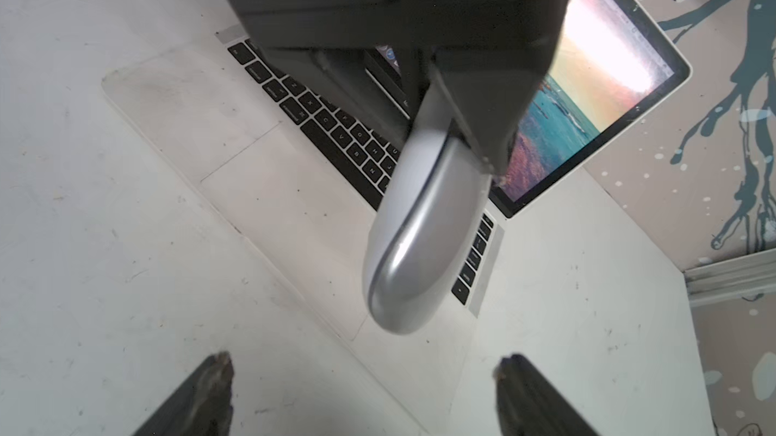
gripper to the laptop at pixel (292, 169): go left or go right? left
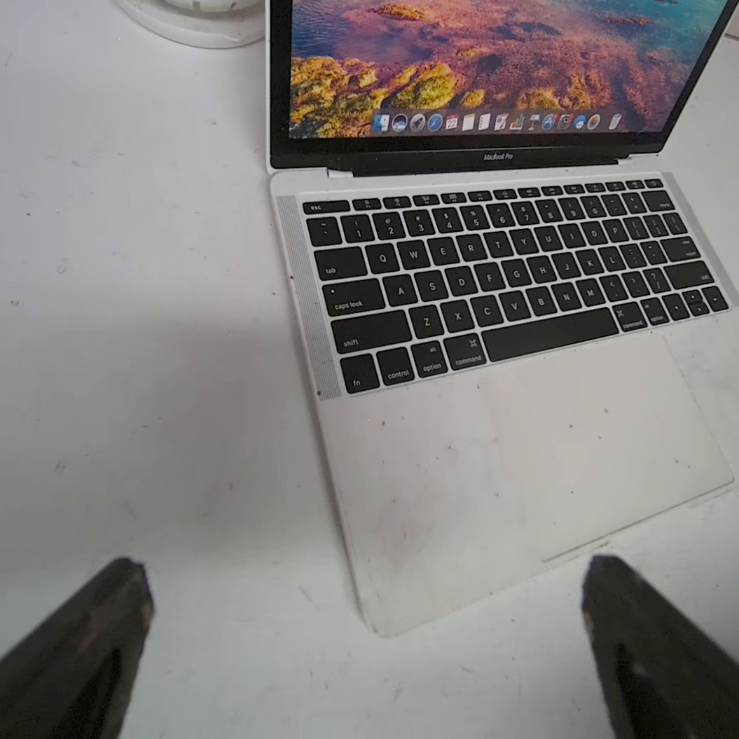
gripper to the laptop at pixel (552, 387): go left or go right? right
